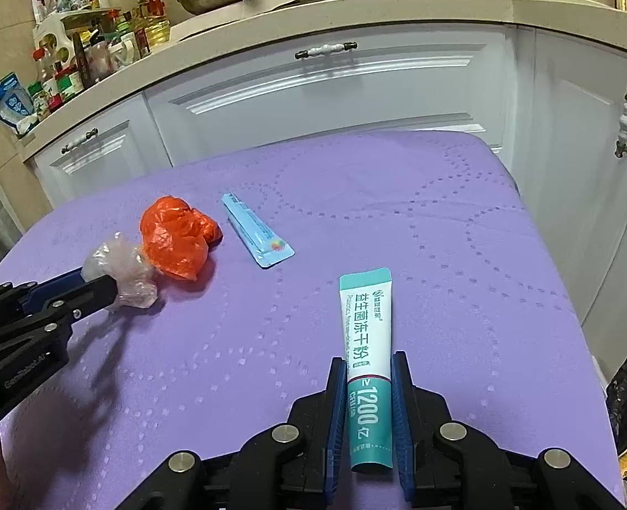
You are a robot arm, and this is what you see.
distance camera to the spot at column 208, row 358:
6.5 inches
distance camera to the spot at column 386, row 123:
27.0 inches
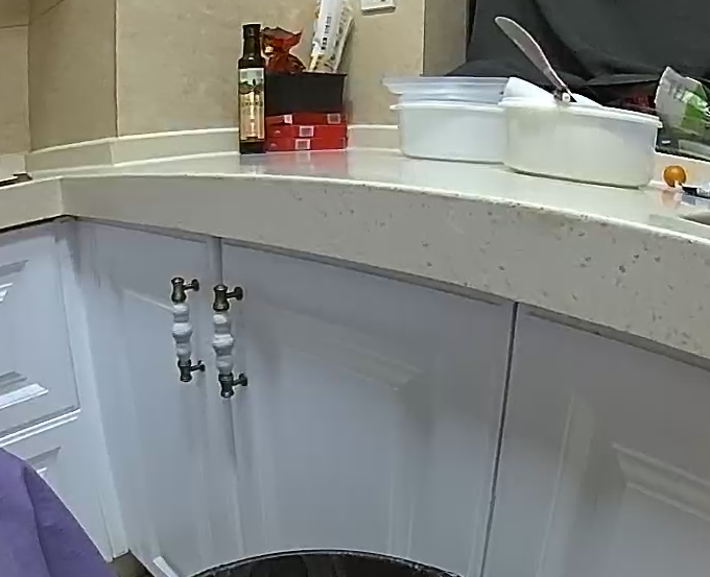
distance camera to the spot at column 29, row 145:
53.0 inches
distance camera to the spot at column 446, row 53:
44.6 inches
